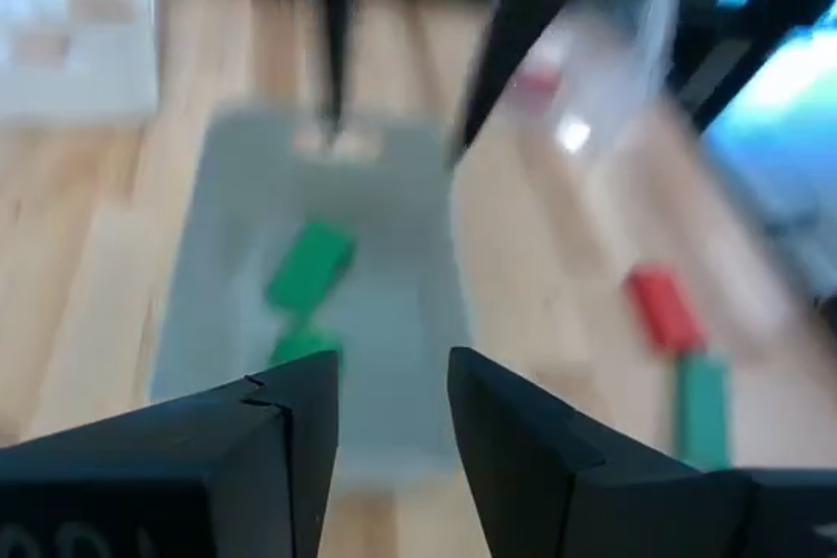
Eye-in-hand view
* **camera depth of the green block located at (320, 256):** 31 cm
* **width (the green block located at (320, 256)):** 3 cm
* **approx. length of the green block located at (320, 256):** 6 cm
* **the red block located at (654, 292) depth from viewpoint:** 34 cm
